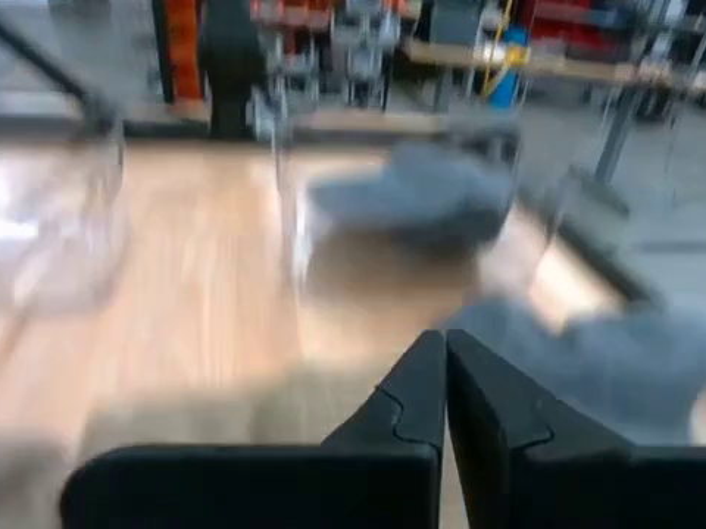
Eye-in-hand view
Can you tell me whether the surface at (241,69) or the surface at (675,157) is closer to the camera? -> The closer one is the surface at (241,69).
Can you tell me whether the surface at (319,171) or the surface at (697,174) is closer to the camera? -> The closer one is the surface at (319,171).
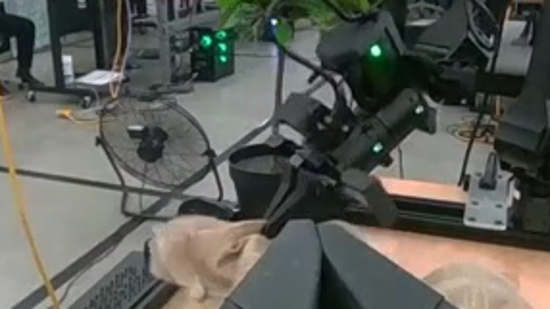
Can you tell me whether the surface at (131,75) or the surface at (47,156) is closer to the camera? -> The closer one is the surface at (47,156).
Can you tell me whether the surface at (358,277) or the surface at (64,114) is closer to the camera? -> The closer one is the surface at (358,277).
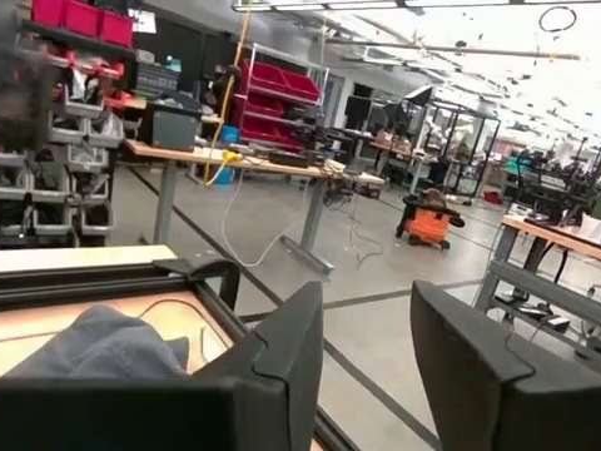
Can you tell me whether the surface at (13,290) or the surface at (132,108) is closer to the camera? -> The closer one is the surface at (13,290).
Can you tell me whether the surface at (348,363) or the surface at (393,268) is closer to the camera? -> The closer one is the surface at (348,363).
